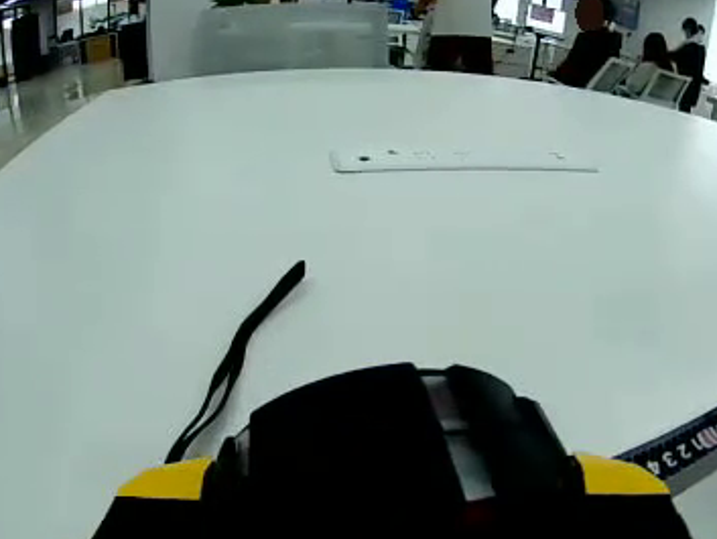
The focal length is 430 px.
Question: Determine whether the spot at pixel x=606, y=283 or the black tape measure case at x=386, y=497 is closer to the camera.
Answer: The closer one is the black tape measure case at x=386, y=497.

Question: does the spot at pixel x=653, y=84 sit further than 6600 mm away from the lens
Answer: No.

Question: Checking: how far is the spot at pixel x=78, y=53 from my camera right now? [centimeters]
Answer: The depth is 435.5 cm.

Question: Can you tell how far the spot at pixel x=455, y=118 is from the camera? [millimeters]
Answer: The spot at pixel x=455, y=118 sits about 545 mm away.

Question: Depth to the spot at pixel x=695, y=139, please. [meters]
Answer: About 0.690 m from the camera.

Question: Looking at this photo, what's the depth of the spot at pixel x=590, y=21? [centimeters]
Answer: The spot at pixel x=590, y=21 sits about 228.3 cm away.

